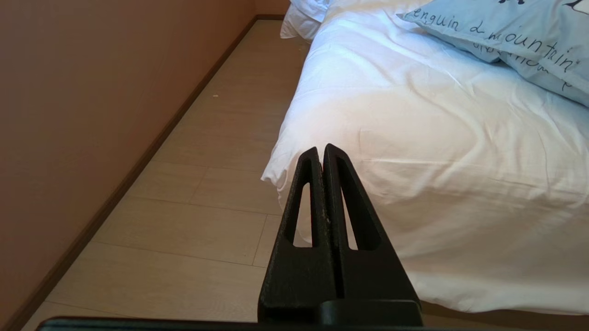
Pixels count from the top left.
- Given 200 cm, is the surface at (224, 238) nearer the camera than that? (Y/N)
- Y.
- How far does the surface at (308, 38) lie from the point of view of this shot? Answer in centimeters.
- That's 131.0 cm.
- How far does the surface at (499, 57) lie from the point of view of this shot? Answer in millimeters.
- 553 mm from the camera.
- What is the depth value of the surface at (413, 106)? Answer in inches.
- I'd say 18.7 in.
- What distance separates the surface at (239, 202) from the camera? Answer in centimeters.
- 109.6 cm.
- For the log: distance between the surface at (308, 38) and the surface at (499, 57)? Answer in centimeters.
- It comes to 89.8 cm.
